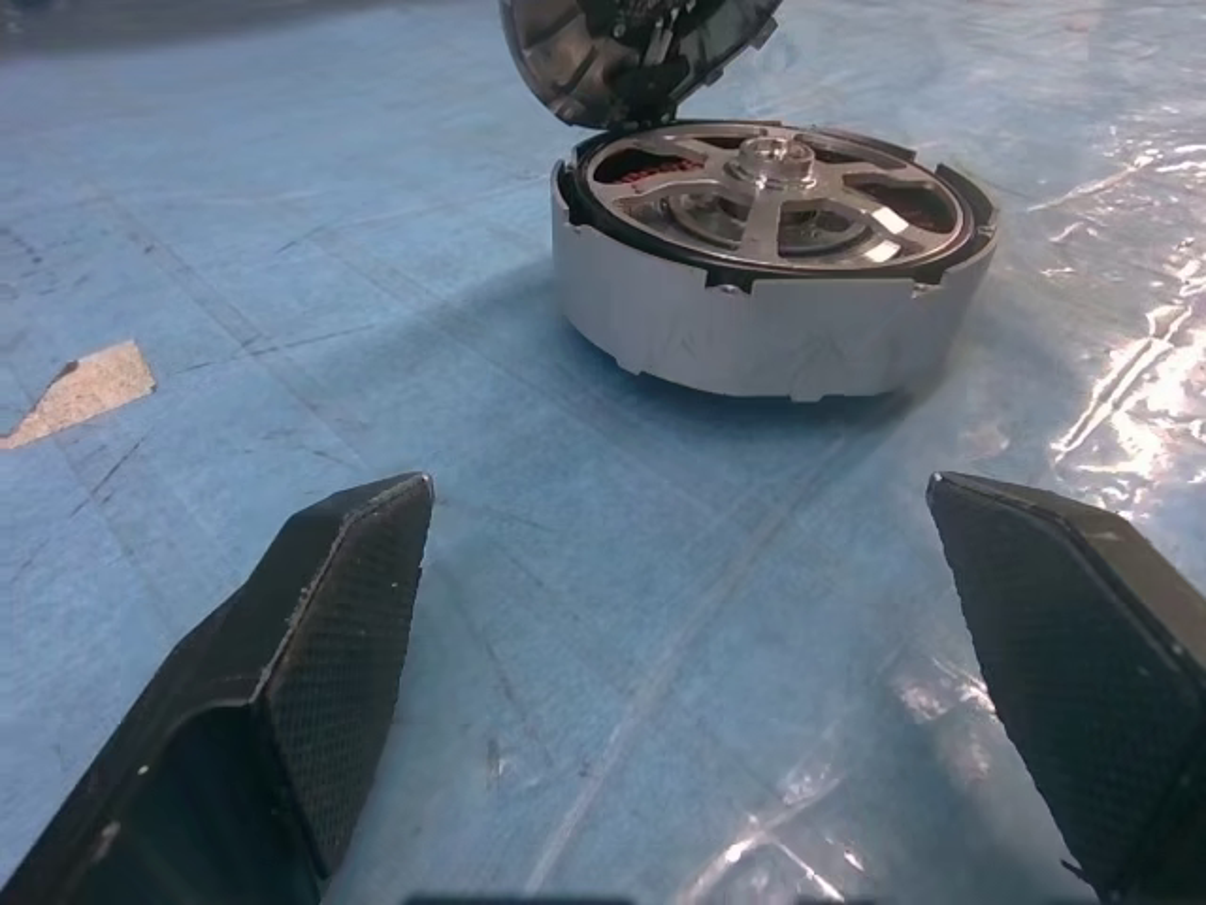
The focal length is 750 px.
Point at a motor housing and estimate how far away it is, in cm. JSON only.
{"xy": [765, 310], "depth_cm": 12.4}
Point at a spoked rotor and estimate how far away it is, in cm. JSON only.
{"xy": [784, 187], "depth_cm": 14.5}
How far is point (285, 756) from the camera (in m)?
0.061
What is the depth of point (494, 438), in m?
0.142
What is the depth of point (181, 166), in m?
0.248
